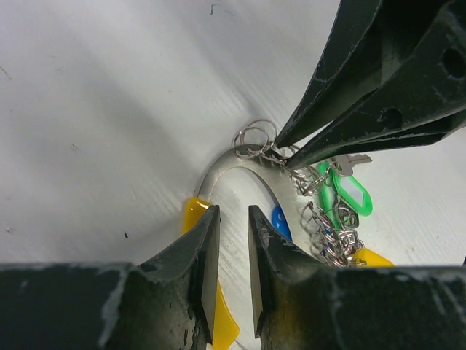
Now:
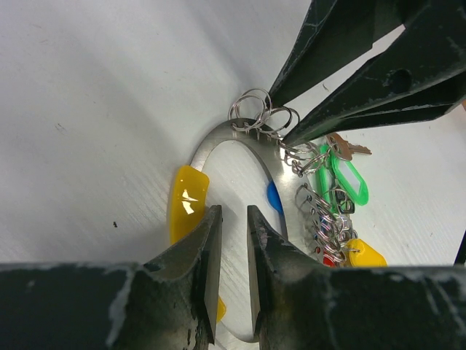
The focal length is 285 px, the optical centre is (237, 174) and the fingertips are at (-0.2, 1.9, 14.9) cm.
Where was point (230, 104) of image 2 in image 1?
[235, 134]
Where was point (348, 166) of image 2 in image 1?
[350, 180]
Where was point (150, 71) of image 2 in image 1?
[160, 101]
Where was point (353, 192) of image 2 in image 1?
[356, 205]
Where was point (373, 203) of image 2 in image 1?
[377, 208]
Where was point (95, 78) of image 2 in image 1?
[107, 104]
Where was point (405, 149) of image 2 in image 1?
[407, 154]
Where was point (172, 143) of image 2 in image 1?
[179, 166]
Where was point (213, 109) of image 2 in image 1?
[219, 139]
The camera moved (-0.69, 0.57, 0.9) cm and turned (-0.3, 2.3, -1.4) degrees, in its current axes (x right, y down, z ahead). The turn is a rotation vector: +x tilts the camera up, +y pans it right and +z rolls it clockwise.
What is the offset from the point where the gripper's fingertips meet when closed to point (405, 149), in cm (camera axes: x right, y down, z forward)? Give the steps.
Same point in image 1: (407, 154)
Lens distortion: small
Corrected for the turn = (407, 154) rotated by (0.3, -2.3, 1.4) degrees = (392, 157)
Parallax in x = 392 − 405 = -13 px
Pixels from centre = 392 − 237 = 155 px
Depth = (focal length × move right − pixels from centre × move ahead) / parallax = (285 × (-0.69) − 155 × 0.9) / (-13) = (-196.65 − 139.5) / (-13) = -336.15 / (-13) = 25.9 cm
Right of the camera = (x − centre x) × depth / focal length = (405 − 237) × 25.9 / 285 = 15.3 cm
Down from the camera = (y − centre y) × depth / focal length = (149 − 174) × 25.9 / 285 = -2.3 cm
From the fingertips = (right, down, depth) − fingertips = (15.3, -2.3, 25.9) − (-0.2, 1.9, 14.9) = (15.5, -4.2, 11.0) cm
Between the fingers? no
